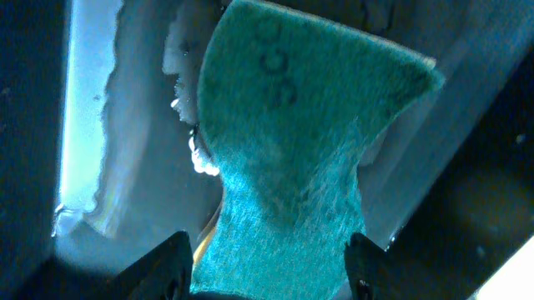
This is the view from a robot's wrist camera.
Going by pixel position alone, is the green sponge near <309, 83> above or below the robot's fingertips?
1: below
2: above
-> 2
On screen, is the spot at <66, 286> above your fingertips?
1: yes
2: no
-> 2
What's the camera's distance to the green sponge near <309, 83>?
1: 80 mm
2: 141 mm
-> 1
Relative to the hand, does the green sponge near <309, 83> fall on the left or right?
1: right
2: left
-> 1
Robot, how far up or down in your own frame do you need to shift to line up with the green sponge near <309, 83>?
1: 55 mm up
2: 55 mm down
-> 1
